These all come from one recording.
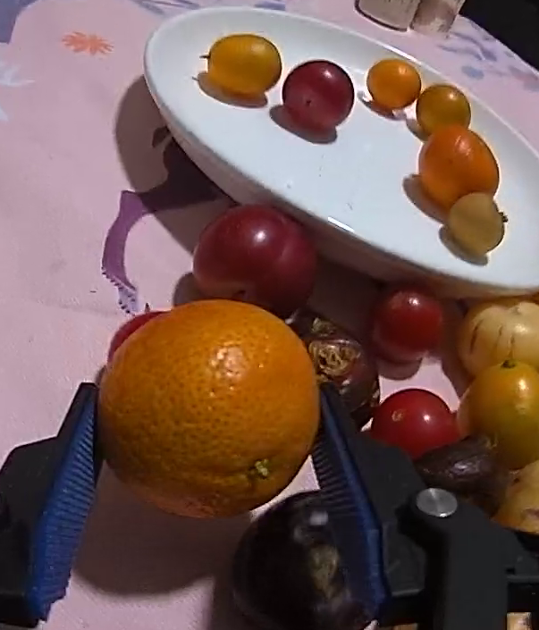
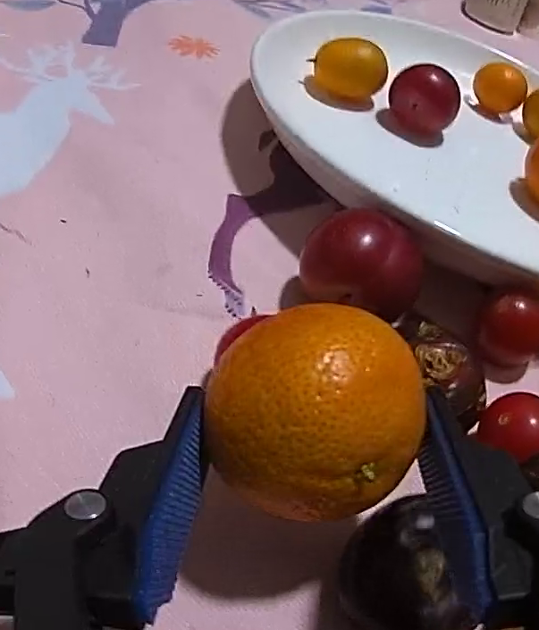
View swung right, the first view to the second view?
No.
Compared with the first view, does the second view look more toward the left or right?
Left.
